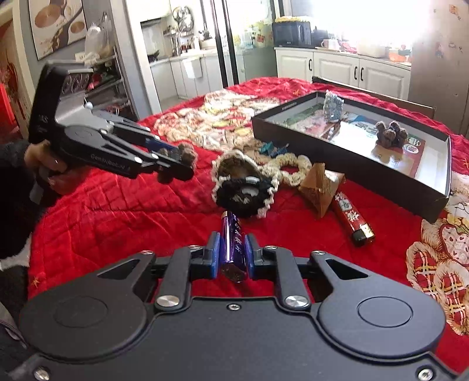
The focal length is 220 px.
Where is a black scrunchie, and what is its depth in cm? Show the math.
Location: (227, 193)
Endpoints: (217, 198), (270, 197)
Apparent size = √((270 − 217)² + (198 − 197)²) = 53 px
Actual size ≈ 5.5 cm
Depth = focal length × actual size / apparent size = 220 × 5.5 / 53 = 22.8 cm
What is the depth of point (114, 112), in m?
1.39
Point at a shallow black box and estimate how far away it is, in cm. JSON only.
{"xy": [403, 191], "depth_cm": 19.4}
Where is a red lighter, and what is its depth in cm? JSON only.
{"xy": [362, 233], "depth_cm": 18.1}
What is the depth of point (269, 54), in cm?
203.4
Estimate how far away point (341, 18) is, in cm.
149.4
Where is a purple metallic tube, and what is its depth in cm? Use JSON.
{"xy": [230, 221], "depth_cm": 14.5}
